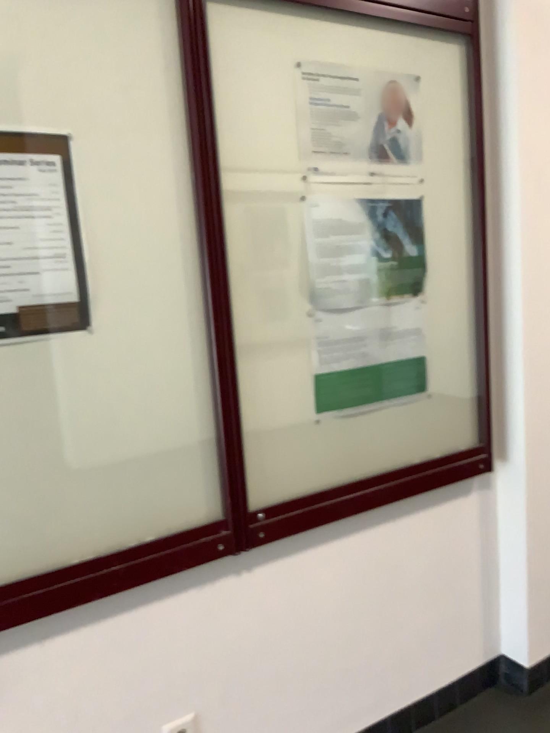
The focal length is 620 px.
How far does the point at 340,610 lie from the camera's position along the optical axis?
180cm

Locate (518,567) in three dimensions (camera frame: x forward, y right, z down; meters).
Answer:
(2.06, 0.81, 0.68)

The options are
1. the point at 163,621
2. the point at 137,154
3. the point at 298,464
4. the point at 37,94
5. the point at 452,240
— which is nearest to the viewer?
the point at 37,94

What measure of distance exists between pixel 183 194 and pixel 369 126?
593mm

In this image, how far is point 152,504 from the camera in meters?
1.44

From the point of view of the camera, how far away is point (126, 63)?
4.34 ft

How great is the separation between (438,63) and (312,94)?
48 centimetres

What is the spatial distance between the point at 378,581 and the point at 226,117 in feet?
4.51

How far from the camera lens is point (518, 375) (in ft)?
6.40

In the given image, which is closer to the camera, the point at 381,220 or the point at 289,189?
the point at 289,189

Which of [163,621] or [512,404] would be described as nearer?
[163,621]

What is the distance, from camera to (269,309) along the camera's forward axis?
1.57 m

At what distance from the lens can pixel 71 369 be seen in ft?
4.32

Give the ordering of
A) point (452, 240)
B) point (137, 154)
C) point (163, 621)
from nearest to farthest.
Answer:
point (137, 154)
point (163, 621)
point (452, 240)

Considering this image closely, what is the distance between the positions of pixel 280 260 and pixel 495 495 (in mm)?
1120

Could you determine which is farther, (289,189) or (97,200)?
(289,189)

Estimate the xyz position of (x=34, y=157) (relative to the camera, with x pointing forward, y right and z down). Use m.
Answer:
(1.24, -0.49, -0.42)

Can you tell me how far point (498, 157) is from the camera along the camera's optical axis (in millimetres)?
1882

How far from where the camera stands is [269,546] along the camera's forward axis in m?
1.65

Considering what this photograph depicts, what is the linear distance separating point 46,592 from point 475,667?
60.9 inches

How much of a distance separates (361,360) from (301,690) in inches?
37.3

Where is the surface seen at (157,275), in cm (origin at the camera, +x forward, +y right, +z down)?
(140, -27, -20)

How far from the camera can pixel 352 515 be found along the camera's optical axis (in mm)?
1787
